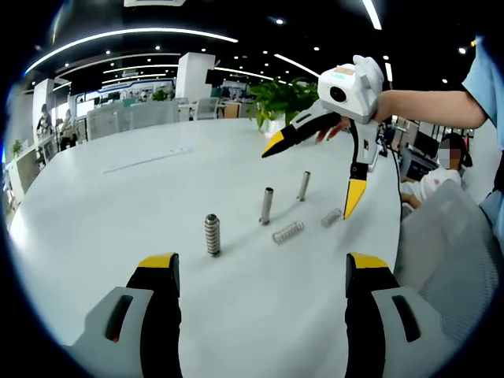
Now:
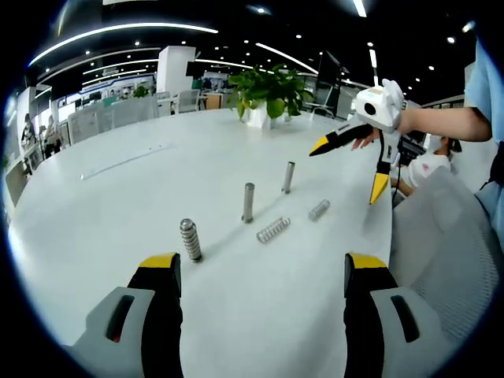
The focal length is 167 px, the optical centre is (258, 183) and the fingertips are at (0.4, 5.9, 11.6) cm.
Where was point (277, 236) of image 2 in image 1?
[291, 239]
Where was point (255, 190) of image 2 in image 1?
[273, 194]
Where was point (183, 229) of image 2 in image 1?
[208, 223]
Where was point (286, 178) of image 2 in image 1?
[301, 186]
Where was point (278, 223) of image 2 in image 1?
[292, 226]
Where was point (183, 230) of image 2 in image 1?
[207, 224]
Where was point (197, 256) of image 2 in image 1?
[215, 251]
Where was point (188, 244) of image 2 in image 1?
[210, 238]
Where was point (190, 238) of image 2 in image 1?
[213, 232]
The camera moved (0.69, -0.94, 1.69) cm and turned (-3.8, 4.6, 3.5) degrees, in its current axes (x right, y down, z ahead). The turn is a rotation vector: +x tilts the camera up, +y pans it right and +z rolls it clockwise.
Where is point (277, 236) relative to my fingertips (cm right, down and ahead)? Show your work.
In image 1: (291, 239)
Lens distortion: small
With the camera's turn undone = (291, 239) rotated by (3.8, -4.6, -3.5) degrees = (280, 225)
Parallax in y = 225 - 236 = -11 px
Pixels from centre = 225 - 183 = 42 px
Depth = (focal length * move down - pixels from centre * move ahead) / parallax = (167 * (-0.94) - 42 * 1.69) / (-11) = (-156.98 - 70.98) / (-11) = -227.96 / (-11) = 20.7 cm
Right of the camera: about 2.4 cm
Down from the camera: about 6.8 cm
From the fingertips = (right, down, depth) - fingertips = (2.4, 6.8, 20.7) - (0.4, 5.9, 11.6) = (2.0, 0.9, 9.1) cm
Between the fingers? no
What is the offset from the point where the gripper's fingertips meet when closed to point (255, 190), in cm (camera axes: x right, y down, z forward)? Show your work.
In image 1: (273, 194)
Lens distortion: small
With the camera's turn undone = (273, 194) rotated by (3.8, -4.6, -3.5) degrees = (260, 182)
Parallax in y = 182 - 190 = -8 px, too small to triangulate
Depth by eye: about 29.8 cm
Right of the camera: about -0.6 cm
Down from the camera: about 1.1 cm
From the fingertips = (right, down, depth) - fingertips = (-0.6, 1.1, 29.8) - (0.4, 5.9, 11.6) = (-1.0, -4.8, 18.2) cm
Between the fingers? no
